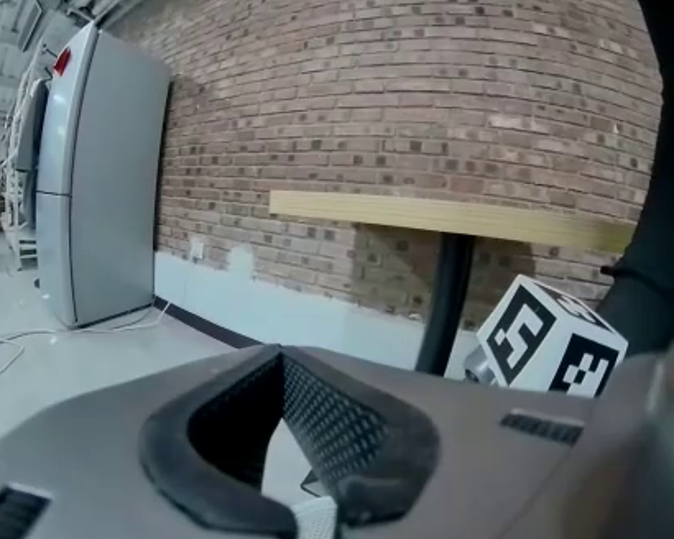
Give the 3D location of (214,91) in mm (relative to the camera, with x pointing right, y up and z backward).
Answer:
(-609, 934, -983)

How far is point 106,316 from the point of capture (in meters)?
0.987

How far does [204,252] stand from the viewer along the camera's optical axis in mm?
1180

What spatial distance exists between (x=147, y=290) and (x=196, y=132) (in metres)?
1.005

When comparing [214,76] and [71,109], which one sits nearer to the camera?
[71,109]

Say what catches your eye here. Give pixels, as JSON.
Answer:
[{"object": "bin", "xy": [311, 523]}]

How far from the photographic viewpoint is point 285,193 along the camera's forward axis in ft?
1.111

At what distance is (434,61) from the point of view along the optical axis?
742 mm

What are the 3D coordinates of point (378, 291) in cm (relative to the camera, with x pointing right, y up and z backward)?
(16.2, -8.6, -98.7)

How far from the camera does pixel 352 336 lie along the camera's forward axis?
1044 mm

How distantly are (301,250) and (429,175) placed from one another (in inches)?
22.69

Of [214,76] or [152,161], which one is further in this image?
[152,161]

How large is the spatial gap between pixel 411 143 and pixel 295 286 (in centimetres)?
73.7

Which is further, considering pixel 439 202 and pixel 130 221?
pixel 130 221

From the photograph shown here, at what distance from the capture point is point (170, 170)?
3.777ft

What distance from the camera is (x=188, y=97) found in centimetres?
103.0

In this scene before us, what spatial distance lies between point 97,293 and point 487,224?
152.3cm

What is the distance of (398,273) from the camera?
95.4cm
